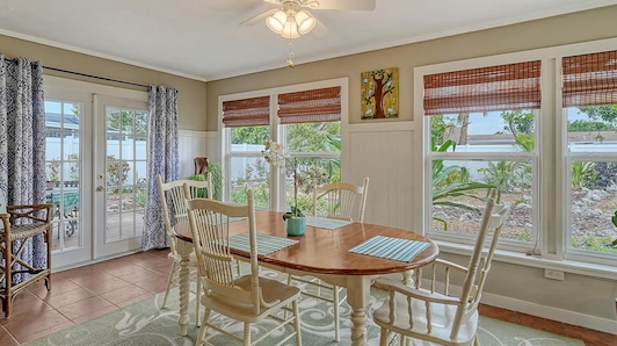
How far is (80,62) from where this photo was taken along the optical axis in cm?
378

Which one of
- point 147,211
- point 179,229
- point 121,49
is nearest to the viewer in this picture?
point 179,229

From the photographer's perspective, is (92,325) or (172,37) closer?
(92,325)

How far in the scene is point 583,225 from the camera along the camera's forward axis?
2.74 meters

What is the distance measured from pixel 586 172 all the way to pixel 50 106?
16.8 feet

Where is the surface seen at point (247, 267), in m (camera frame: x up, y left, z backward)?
(-1.09, 0.70, -3.98)

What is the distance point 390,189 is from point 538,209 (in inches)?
50.1

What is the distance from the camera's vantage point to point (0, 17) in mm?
2880

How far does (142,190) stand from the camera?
4.45 m

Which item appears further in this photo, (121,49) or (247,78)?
(247,78)

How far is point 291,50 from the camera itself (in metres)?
3.73

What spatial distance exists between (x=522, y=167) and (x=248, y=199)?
101 inches

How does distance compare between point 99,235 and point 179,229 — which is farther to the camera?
point 99,235

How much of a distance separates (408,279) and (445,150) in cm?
159

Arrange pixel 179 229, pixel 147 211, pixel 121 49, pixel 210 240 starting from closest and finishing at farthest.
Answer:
1. pixel 210 240
2. pixel 179 229
3. pixel 121 49
4. pixel 147 211

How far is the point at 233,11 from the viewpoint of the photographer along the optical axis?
106 inches

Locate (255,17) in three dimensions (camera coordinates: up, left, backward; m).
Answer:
(1.05, 0.36, -2.25)

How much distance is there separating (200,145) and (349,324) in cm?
353

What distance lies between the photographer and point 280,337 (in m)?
2.46

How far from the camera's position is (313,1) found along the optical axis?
6.61 feet

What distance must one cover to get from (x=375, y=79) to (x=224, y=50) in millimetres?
1694

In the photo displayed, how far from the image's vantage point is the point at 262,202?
15.3 ft

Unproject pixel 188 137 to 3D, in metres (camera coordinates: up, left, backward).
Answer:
(0.52, 1.75, -4.94)
